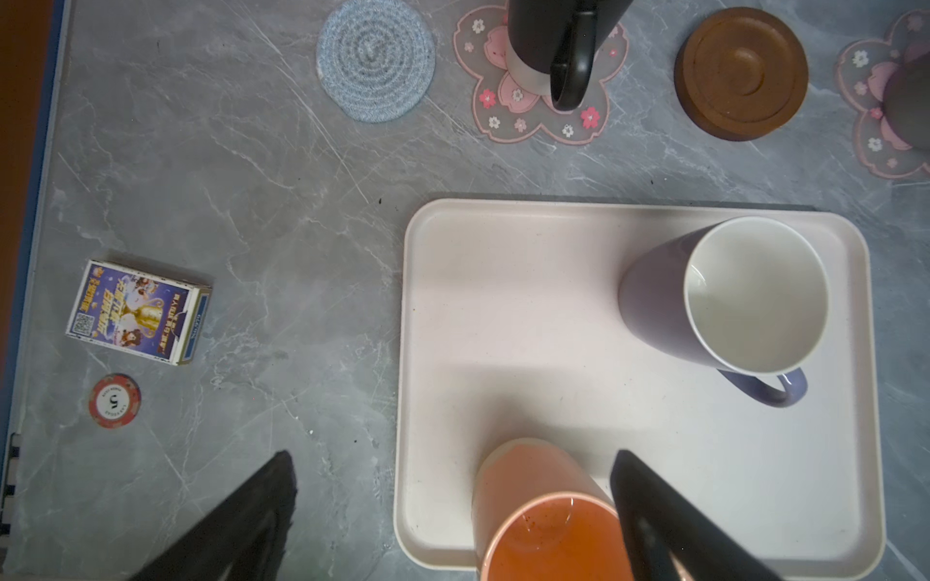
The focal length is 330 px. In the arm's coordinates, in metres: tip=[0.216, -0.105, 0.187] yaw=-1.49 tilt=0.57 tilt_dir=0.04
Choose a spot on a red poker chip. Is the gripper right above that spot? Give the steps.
Red poker chip: at (114, 402)
Where the gripper would land: (445, 375)
Gap right in the picture ≈ -0.269 m
Gap up in the picture ≈ -0.018 m
Picture right, in the arm's axes = (cos(yaw), sin(yaw)) = (cos(-1.49), sin(-1.49)) = (0.081, -0.997)
Picture up, in the arm's axes = (-sin(yaw), cos(yaw)) = (0.997, 0.081)
Move = gap right * picture right + gap up * picture up = -0.269 * (0.081, -0.997) + (-0.018) * (0.997, 0.081) = (-0.040, 0.267) m
Goal = tip + move = (0.216, -0.105) + (-0.040, 0.267) = (0.176, 0.162) m
Distance to move = sqrt((-0.040)^2 + 0.267^2) = 0.270 m
Lined up (within 0.02 m)? 0.270 >= 0.02, so no
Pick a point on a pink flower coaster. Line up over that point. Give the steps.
Pink flower coaster: at (511, 112)
Where the gripper would land: (445, 375)
Gap right in the picture ≈ 0.059 m
Gap up in the picture ≈ 0.213 m
Picture right, in the arm's axes = (cos(yaw), sin(yaw)) = (cos(-1.49), sin(-1.49)) = (0.081, -0.997)
Picture up, in the arm's axes = (-sin(yaw), cos(yaw)) = (0.997, 0.081)
Move = gap right * picture right + gap up * picture up = 0.059 * (0.081, -0.997) + 0.213 * (0.997, 0.081) = (0.217, -0.042) m
Goal = tip + move = (0.216, -0.105) + (0.217, -0.042) = (0.433, -0.147) m
Distance to move = sqrt(0.217^2 + (-0.042)^2) = 0.221 m
Lined up already (within 0.02 m)? 0.221 >= 0.02, so no
